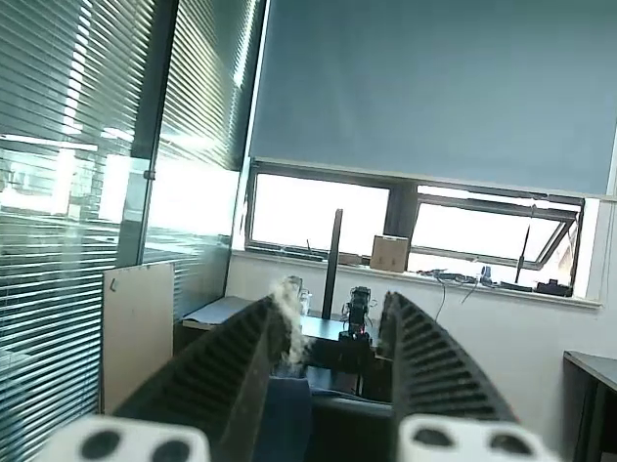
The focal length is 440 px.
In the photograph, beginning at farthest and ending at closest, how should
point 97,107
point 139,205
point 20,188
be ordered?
1. point 139,205
2. point 97,107
3. point 20,188

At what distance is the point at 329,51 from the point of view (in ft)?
7.24

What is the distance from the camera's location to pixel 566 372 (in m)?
2.08

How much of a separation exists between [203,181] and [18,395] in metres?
0.99

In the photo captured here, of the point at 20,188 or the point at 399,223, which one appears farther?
the point at 399,223

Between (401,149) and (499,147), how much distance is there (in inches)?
18.02

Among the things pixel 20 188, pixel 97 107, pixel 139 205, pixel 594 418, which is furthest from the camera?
pixel 594 418

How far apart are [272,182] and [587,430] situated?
76.29 inches

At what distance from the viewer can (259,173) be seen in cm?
241.1

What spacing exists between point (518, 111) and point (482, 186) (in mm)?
381

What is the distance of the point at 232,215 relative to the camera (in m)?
2.12

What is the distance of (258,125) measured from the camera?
226.8cm

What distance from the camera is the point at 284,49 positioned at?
2.24 meters

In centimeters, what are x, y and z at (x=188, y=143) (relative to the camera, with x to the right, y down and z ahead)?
(-43.5, -31.8, 160.9)

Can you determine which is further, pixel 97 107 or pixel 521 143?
pixel 521 143

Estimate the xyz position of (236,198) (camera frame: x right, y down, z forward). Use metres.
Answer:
(-0.349, -0.156, 2.134)

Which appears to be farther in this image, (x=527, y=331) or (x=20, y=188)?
(x=527, y=331)

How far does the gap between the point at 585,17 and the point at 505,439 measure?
2544 mm

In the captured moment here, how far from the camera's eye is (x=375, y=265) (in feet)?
7.63

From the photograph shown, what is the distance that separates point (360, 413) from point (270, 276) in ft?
5.42

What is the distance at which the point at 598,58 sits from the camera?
2.02m

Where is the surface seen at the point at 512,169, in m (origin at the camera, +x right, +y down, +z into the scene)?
(0.974, -0.294, 2.092)

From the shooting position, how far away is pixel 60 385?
1.09 metres
